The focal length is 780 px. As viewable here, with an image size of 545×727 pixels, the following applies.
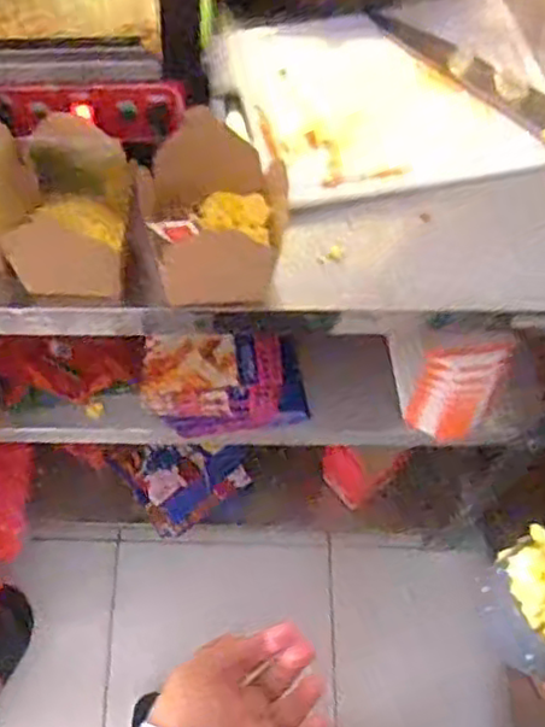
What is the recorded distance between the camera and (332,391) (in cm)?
101.3

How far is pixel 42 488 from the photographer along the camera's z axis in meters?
1.394

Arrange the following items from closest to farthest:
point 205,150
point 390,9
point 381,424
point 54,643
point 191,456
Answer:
1. point 205,150
2. point 390,9
3. point 381,424
4. point 191,456
5. point 54,643

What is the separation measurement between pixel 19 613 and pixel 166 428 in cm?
63.5

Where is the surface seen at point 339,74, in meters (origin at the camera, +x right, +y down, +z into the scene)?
(0.069, -0.308, 0.864)

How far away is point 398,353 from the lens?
1036mm

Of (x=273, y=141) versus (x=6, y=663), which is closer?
(x=273, y=141)

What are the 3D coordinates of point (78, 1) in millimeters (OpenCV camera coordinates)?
(-181, -335, 734)

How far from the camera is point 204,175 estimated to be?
71.7 centimetres

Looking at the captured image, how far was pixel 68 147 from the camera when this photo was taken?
27.57 inches

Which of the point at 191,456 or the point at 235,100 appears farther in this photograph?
the point at 191,456

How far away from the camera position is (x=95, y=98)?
2.446 feet

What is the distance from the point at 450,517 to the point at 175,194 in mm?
865

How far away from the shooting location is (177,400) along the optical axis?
0.957 metres

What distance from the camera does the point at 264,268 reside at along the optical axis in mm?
673

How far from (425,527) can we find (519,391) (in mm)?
403

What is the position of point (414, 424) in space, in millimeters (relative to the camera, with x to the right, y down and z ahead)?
(175, 78, 990)

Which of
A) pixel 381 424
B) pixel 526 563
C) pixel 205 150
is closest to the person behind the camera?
pixel 526 563

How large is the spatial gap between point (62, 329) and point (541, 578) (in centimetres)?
53.1

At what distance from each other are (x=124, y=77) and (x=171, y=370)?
0.349 meters

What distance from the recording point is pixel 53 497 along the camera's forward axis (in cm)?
140.4

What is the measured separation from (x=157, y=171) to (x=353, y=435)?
46.5 cm
